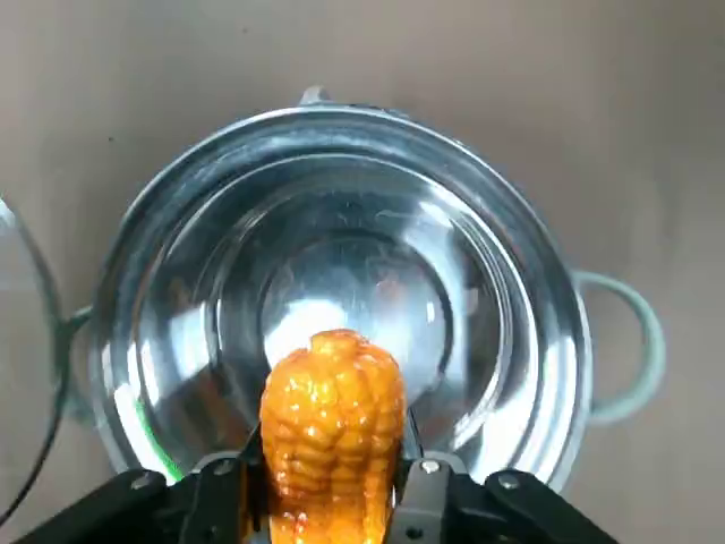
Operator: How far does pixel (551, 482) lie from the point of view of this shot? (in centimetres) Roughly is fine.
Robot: 18 centimetres.
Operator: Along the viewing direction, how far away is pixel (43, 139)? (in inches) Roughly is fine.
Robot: 14 inches.
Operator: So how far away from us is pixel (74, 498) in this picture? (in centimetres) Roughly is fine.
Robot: 39 centimetres.
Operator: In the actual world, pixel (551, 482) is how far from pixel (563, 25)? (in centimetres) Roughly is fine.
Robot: 29 centimetres.
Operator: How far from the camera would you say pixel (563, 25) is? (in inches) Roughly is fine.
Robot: 12 inches.
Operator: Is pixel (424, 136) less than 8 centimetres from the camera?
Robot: Nope.
